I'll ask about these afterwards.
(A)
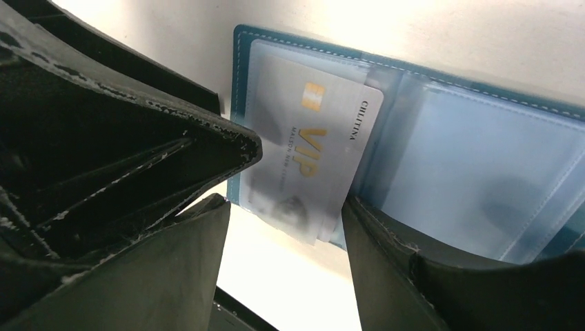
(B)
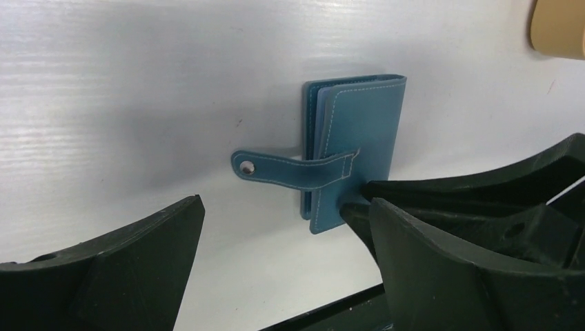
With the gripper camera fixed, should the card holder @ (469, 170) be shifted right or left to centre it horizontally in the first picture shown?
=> Left
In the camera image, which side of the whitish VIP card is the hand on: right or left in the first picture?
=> Left
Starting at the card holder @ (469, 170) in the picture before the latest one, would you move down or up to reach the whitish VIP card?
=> Up
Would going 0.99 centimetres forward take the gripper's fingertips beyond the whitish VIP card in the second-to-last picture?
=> No
